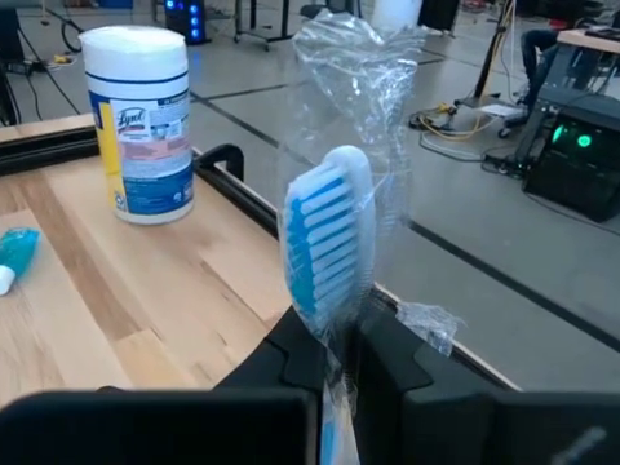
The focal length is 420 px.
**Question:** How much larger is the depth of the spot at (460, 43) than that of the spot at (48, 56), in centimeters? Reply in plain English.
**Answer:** The difference in camera distance, the spot at (460, 43) minus the spot at (48, 56), is 205 cm.

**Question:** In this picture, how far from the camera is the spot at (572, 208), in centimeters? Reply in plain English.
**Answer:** Seen from the camera, the spot at (572, 208) lies at a depth of 255 cm.

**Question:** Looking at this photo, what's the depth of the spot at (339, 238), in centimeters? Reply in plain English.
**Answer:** As far as I can tell, the spot at (339, 238) is 8 cm from the camera.

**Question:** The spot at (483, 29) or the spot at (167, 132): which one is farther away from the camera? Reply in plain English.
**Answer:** Of the pair the spot at (483, 29) and the spot at (167, 132), the one farther out is the spot at (483, 29).

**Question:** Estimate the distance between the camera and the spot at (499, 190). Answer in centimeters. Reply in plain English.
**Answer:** Relative to the camera, the spot at (499, 190) sits at a depth of 265 cm.

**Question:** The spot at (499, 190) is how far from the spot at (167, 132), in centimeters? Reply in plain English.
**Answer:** Going straight from the spot at (167, 132) to the spot at (499, 190) covers 256 cm.

